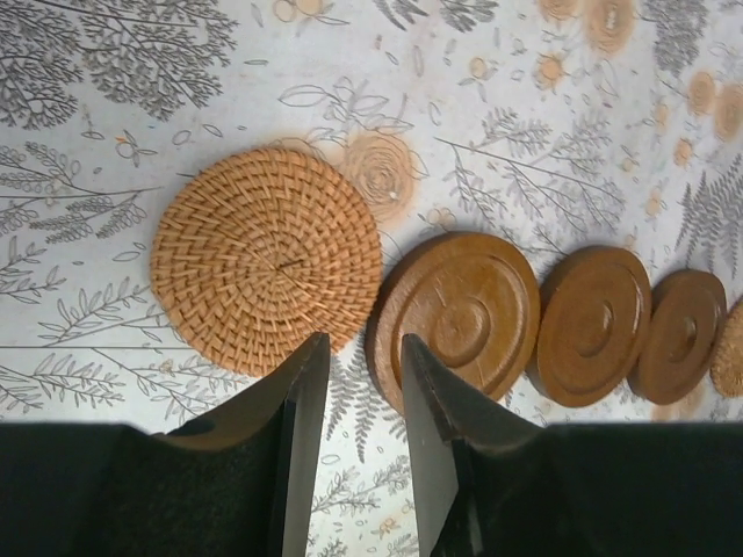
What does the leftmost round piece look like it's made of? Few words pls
Woven rattan or wicker

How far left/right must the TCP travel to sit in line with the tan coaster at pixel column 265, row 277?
Estimate: 4.2 centimetres left.

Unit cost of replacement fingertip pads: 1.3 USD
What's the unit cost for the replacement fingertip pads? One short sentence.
The replacement fingertip pads cost 1.3 USD each.

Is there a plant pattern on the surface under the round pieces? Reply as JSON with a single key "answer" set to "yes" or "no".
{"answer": "yes"}

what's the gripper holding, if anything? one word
Nothing

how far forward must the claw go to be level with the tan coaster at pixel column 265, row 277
4.3 centimetres more.

